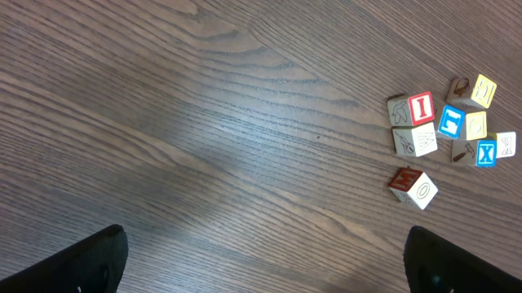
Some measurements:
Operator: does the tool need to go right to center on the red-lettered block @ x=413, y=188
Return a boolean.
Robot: true
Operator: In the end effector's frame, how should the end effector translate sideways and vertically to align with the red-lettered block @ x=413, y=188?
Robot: right: 15.9 centimetres, down: 8.7 centimetres
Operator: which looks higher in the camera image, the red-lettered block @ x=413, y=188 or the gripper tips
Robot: the red-lettered block @ x=413, y=188
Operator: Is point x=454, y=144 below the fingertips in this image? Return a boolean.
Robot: false
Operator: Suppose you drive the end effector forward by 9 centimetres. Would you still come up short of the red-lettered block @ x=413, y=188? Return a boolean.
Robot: true
